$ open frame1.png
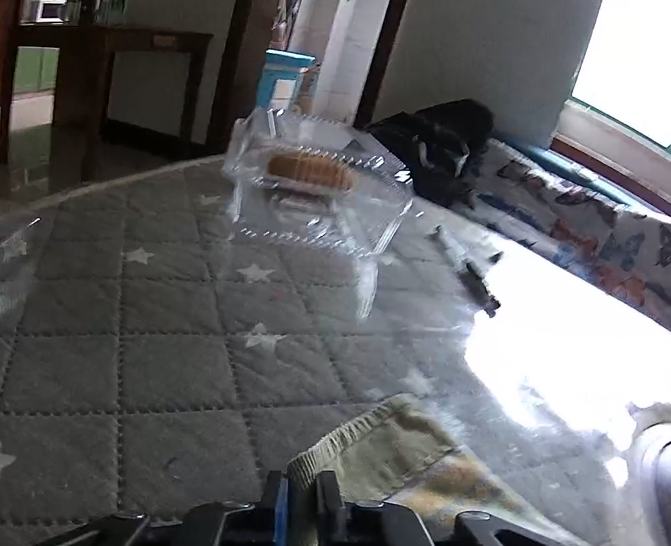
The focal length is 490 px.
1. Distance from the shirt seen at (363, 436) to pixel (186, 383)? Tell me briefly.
It's about 8.3cm.
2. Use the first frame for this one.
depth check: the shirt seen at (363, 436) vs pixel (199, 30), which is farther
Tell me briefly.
Looks like pixel (199, 30).
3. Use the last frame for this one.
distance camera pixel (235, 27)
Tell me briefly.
It's roughly 226.9cm from the lens.
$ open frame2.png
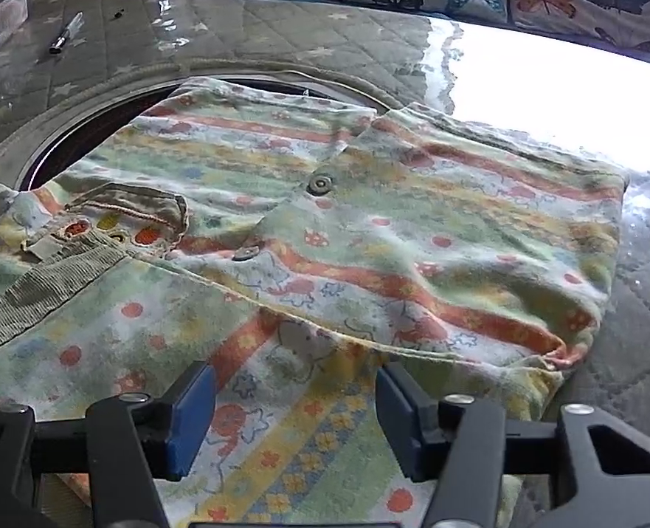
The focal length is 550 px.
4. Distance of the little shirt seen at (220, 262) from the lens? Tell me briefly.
It's roughly 25.5cm from the lens.
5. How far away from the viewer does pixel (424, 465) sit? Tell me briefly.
It's roughly 9.7cm from the lens.
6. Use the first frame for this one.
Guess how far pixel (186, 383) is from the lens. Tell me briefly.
Around 20.9cm.
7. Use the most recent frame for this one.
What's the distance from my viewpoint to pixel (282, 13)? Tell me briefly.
That's 56.3cm.
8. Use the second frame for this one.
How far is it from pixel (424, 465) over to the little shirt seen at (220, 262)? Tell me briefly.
Looks like 17.7cm.
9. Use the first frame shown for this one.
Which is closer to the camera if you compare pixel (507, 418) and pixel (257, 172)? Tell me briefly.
Pretty sure it's pixel (507, 418).
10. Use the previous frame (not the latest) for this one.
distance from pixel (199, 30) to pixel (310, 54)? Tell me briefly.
~196.6cm
